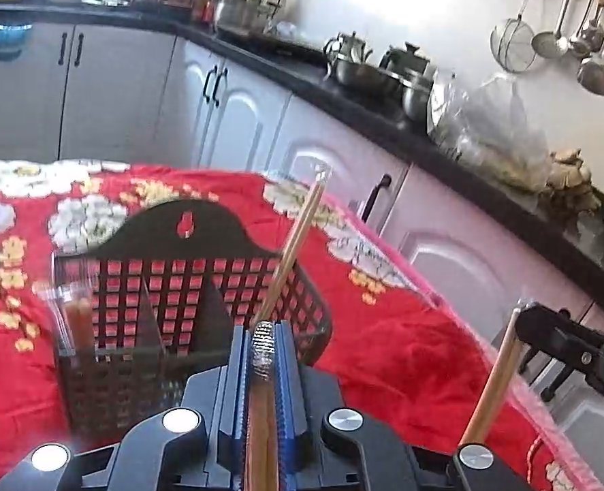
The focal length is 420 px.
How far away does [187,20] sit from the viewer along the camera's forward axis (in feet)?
5.292

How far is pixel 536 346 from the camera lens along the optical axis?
169mm

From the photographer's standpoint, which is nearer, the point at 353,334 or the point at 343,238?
the point at 353,334

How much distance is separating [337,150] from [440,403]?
58.2 centimetres

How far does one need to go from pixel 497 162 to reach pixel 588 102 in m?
0.553

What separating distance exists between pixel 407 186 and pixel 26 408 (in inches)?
25.77

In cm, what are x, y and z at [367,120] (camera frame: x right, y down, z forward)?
(12.5, -23.1, 75.6)

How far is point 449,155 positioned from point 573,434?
47.6 cm

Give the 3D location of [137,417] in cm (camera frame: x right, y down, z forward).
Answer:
(-10.8, 11.7, 25.1)

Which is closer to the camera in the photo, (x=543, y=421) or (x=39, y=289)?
(x=39, y=289)

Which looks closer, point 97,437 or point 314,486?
point 314,486

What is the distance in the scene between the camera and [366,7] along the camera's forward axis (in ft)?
4.690

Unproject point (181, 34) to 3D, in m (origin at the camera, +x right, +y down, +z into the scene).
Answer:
(-0.444, -0.812, 1.418)

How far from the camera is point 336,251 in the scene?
23.23 inches

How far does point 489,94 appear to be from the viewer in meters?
0.669

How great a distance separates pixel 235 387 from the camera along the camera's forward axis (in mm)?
90

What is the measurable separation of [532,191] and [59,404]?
741mm

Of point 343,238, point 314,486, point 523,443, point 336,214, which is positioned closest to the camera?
point 314,486

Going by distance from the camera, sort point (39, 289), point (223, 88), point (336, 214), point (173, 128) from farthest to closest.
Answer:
point (173, 128)
point (223, 88)
point (336, 214)
point (39, 289)

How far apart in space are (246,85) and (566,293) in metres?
0.952

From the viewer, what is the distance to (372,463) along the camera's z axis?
0.067m

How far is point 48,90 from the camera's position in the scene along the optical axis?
1.284 meters

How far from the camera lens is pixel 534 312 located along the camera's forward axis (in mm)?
173
